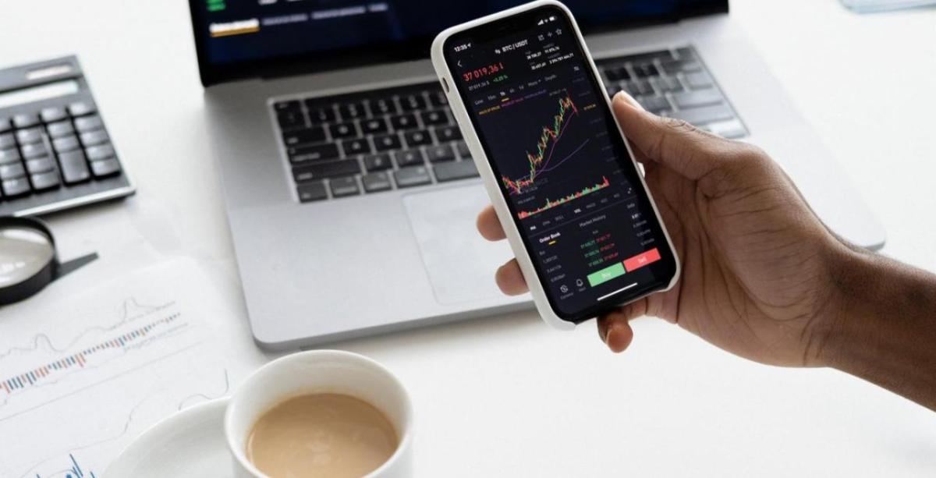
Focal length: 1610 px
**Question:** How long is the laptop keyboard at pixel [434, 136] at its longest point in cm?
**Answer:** about 26.2 cm

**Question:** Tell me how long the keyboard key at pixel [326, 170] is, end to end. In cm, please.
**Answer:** about 3.9 cm

